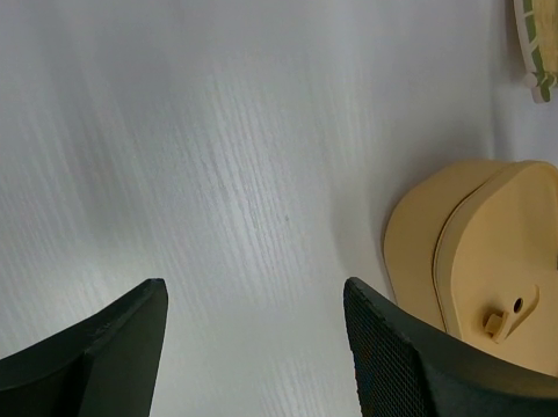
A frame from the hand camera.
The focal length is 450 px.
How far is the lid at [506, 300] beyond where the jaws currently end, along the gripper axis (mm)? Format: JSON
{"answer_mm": 60}
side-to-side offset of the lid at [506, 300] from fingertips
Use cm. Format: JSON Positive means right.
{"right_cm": 15.1}
